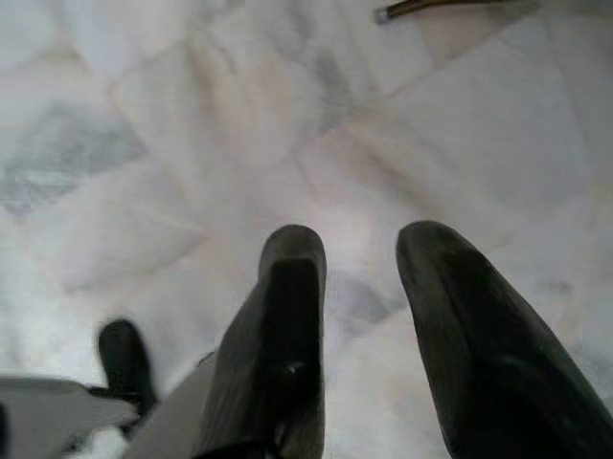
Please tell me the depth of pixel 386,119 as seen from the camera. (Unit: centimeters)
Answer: 69.7 cm
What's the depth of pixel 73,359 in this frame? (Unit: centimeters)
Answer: 63.0 cm
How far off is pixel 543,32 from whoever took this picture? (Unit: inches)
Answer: 35.0 in
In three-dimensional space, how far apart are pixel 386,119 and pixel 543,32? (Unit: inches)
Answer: 20.3 in
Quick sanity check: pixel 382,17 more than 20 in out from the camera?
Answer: yep
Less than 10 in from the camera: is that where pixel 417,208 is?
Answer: nope
